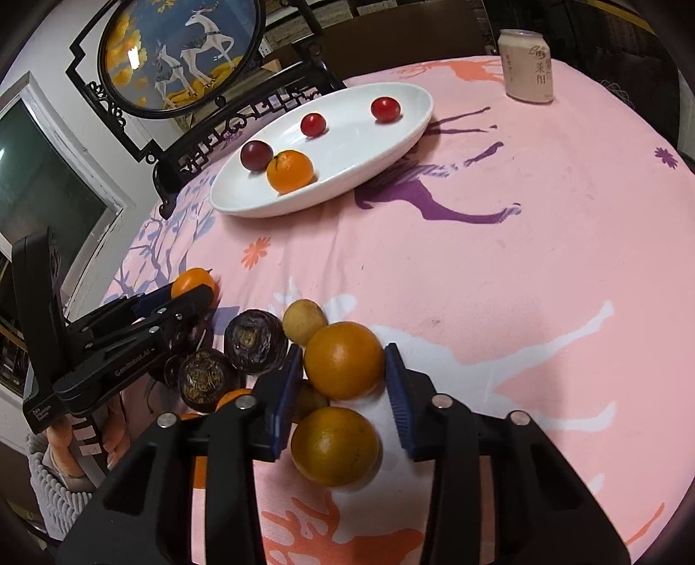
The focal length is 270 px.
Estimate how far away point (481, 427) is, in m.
0.067
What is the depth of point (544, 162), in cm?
14.9
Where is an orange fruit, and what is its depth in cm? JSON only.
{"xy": [343, 356], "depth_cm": 10.6}
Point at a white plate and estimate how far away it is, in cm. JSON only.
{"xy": [355, 147], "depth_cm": 24.2}
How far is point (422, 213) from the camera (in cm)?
17.0
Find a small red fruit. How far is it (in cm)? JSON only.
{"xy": [385, 108], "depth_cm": 23.3}
